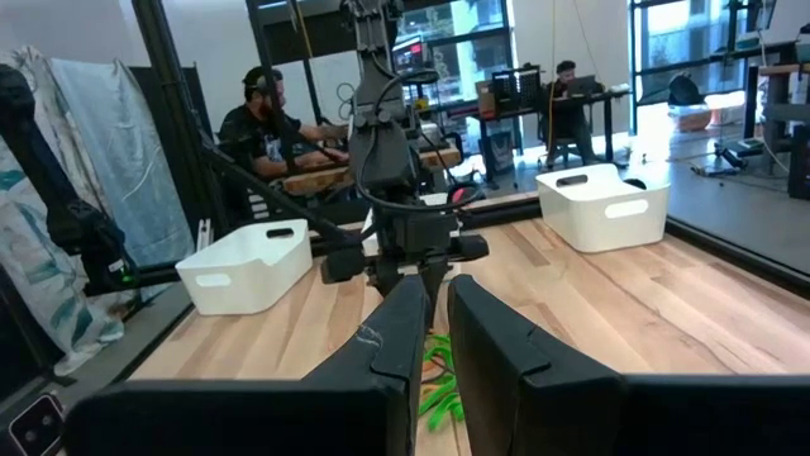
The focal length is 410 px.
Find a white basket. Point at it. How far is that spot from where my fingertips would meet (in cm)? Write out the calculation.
Where the fingertips would meet: at (443, 299), depth ≈ 10.9 cm
White basket: at (243, 271), depth ≈ 56.7 cm
Forward = object depth - fingertip depth = 56.7 - 10.9 = 45.8 cm
Right of the fingertips ≈ -23.1 cm
Down from the fingertips ≈ 4.0 cm
Distance = sqrt(forward^2 + right^2 + down^2) = sqrt(45.8^2 + (-23.1)^2 + 4.0^2) = 51.5 cm
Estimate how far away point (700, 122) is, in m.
3.879
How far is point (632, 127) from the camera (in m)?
3.993
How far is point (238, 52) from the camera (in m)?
3.426
